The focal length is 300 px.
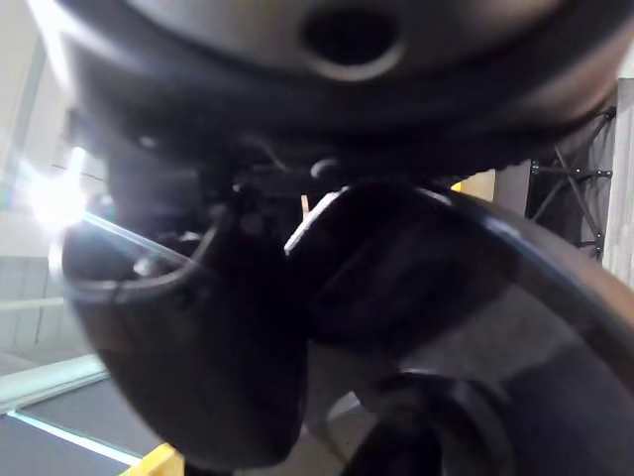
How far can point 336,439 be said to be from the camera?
0.081 m

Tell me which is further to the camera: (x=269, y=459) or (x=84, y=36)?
(x=269, y=459)

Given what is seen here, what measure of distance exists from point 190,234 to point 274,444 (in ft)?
0.164

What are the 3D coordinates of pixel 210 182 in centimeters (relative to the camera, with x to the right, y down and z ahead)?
(-2.0, -1.1, 5.4)

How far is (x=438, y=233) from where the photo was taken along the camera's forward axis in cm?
6.5

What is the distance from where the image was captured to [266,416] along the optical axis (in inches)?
2.55

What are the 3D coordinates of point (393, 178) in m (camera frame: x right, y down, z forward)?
(0.016, -0.014, 0.066)

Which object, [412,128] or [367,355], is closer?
[412,128]

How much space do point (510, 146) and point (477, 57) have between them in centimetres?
2.0

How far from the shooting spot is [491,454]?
6.2cm

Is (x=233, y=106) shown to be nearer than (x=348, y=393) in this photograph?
Yes

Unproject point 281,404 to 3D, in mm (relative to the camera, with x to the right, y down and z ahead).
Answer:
(-9, 36, 67)

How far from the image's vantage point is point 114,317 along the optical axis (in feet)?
0.162

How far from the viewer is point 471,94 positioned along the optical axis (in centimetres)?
4.5

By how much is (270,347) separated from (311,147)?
0.042 m

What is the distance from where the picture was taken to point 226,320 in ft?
0.181

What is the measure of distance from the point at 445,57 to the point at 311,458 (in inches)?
3.88

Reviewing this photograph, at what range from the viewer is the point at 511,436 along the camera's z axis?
0.060 meters

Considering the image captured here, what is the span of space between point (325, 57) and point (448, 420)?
73 mm

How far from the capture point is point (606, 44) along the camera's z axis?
0.043 m
